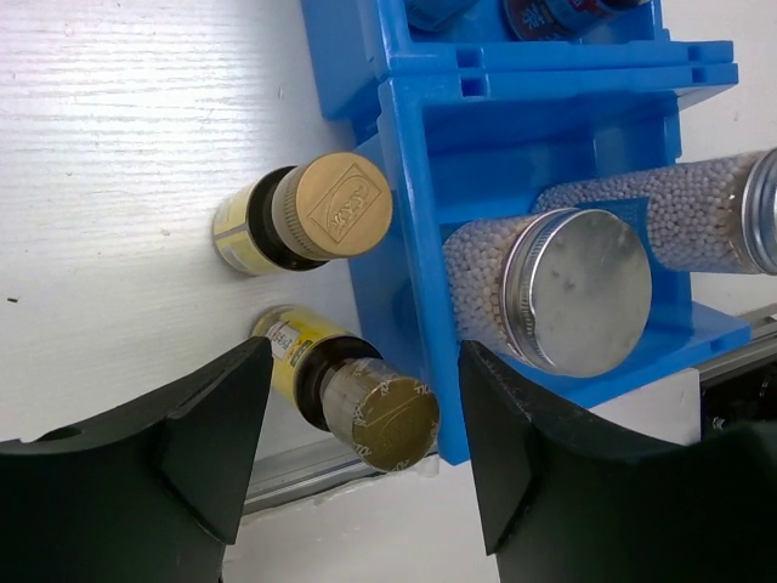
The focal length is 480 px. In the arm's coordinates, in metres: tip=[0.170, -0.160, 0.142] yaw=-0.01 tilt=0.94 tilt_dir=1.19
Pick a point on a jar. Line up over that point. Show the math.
Jar: pixel (551, 288)
Spot straight below the gripper: (329, 338)
Offset right in the image ≈ 0.056 m
Offset up in the image ≈ 0.020 m
Image right, in the arm's axes = (cos(yaw), sin(yaw)) = (cos(-0.01), sin(-0.01)) = (1.000, -0.010)
Image up, in the arm's axes = (-sin(yaw), cos(yaw)) = (0.010, 1.000)
Move = offset right × image right + offset up × image up = 0.056 × (1.000, -0.010) + 0.020 × (0.010, 1.000) = (0.056, 0.019) m
Target = tip + move = (0.170, -0.160) + (0.056, 0.019) = (0.226, -0.141) m
Distance to move = √(0.056² + 0.019²) = 0.059 m
Lined up to begin with (within 0.02 m)? 0.059 ≥ 0.02, so no
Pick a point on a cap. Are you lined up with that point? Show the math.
Cap: pixel (333, 207)
Spot straight below the gripper: (329, 338)
Offset right in the image ≈ -0.016 m
Offset up in the image ≈ 0.041 m
Image right, in the arm's axes = (cos(yaw), sin(yaw)) = (cos(-0.01), sin(-0.01)) = (1.000, -0.010)
Image up, in the arm's axes = (-sin(yaw), cos(yaw)) = (0.010, 1.000)
Move = offset right × image right + offset up × image up = -0.016 × (1.000, -0.010) + 0.041 × (0.010, 1.000) = (-0.016, 0.041) m
Target = tip + move = (0.170, -0.160) + (-0.016, 0.041) = (0.154, -0.119) m
Distance to move = √((-0.016)² + 0.041²) = 0.044 m
Lined up (within 0.02 m)? 0.044 ≥ 0.02, so no
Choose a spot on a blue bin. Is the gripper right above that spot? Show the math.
Blue bin: pixel (492, 163)
Spot straight below the gripper: (329, 338)
Offset right in the image ≈ 0.149 m
Offset up in the image ≈ 0.099 m
Image right, in the arm's axes = (cos(yaw), sin(yaw)) = (cos(-0.01), sin(-0.01)) = (1.000, -0.010)
Image up, in the arm's axes = (-sin(yaw), cos(yaw)) = (0.010, 1.000)
Move = offset right × image right + offset up × image up = 0.149 × (1.000, -0.010) + 0.099 × (0.010, 1.000) = (0.150, 0.098) m
Target = tip + move = (0.170, -0.160) + (0.150, 0.098) = (0.320, -0.062) m
Distance to move = √(0.150² + 0.098²) = 0.179 m
Lined up (within 0.02 m)? 0.179 ≥ 0.02, so no
